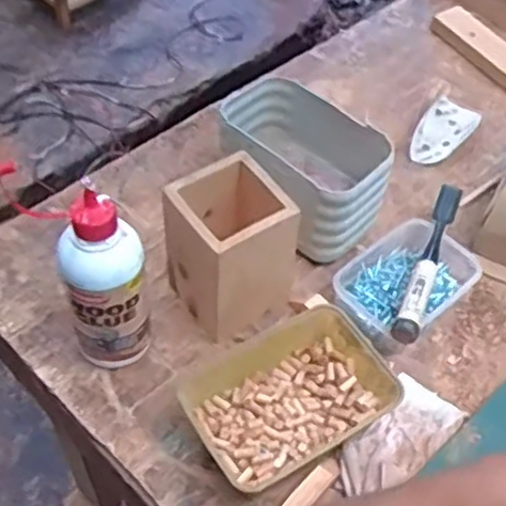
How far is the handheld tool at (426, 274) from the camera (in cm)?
73.3
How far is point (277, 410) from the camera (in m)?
0.63
